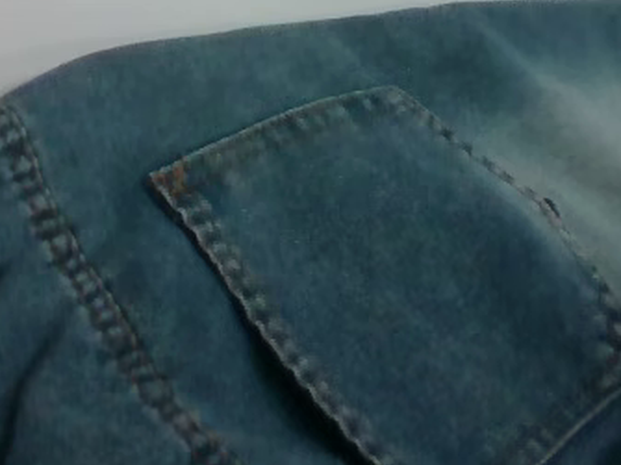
Please report the distance between the lens and the pocket.
[A] 1302 millimetres
[B] 327 millimetres
[C] 653 millimetres
B

How wide does the hand have to open to take the pocket?
[A] 63 millimetres
[B] 33 millimetres
[C] 120 millimetres
[D] 229 millimetres
C

